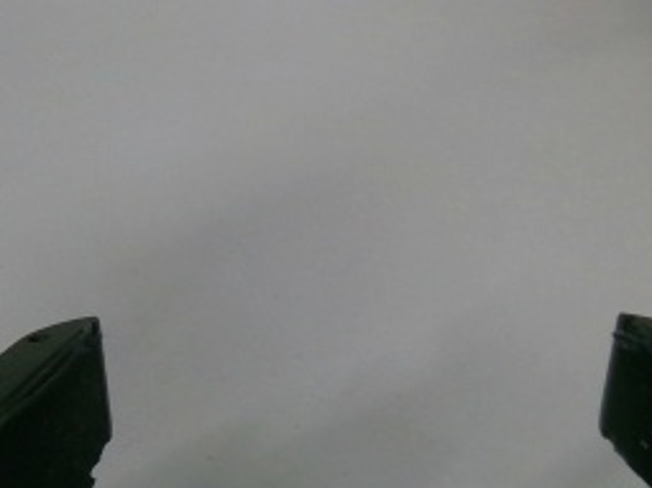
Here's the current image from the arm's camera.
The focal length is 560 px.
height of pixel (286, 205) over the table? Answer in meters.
Measured up from the table, pixel (286, 205) is at 0.000 m.
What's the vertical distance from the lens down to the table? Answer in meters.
The lens's height over the table is 0.129 m.
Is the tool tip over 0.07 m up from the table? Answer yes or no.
No
